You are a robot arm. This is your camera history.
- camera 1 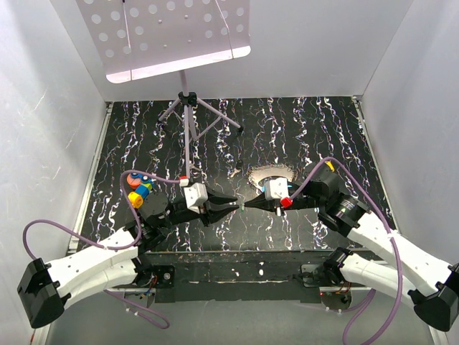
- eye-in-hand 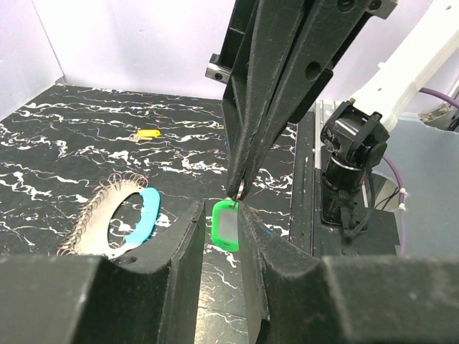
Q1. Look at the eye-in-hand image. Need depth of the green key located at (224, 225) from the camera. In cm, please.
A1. 15.9

